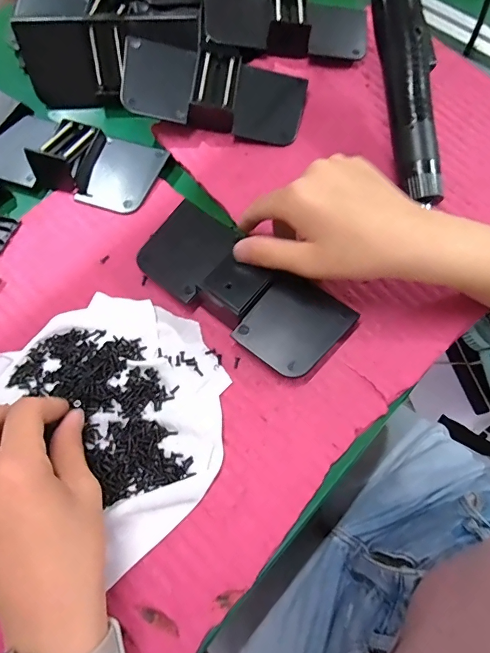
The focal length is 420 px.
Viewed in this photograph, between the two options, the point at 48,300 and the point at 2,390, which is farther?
the point at 48,300

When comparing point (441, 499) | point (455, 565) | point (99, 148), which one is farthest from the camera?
point (441, 499)

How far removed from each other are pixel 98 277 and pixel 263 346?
0.483 ft

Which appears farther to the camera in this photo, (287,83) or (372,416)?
(287,83)

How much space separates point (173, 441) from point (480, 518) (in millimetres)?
301

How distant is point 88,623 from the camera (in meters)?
0.203

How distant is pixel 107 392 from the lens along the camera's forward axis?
0.960 feet

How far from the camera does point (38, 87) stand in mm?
404

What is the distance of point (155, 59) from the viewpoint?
0.373m

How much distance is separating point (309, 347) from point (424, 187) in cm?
16.3

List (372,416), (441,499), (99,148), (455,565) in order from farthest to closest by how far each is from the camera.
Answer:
(441,499) > (99,148) > (455,565) > (372,416)

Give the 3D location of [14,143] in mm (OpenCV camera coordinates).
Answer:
(-211, -167, 382)

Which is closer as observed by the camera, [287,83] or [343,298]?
[343,298]

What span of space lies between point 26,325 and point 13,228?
9.1 cm

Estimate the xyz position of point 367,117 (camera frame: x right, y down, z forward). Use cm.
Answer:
(11.6, -19.7, 39.5)

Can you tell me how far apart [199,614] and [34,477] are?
13.2 centimetres

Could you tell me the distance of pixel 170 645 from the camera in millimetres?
244

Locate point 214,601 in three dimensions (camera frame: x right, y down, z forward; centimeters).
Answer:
(-1.8, 16.5, 25.2)

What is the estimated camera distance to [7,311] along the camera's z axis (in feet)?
1.073

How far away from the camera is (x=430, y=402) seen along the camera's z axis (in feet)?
3.056

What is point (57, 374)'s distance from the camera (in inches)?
11.73

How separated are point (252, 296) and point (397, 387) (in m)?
0.121

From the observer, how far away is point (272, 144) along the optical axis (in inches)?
15.09
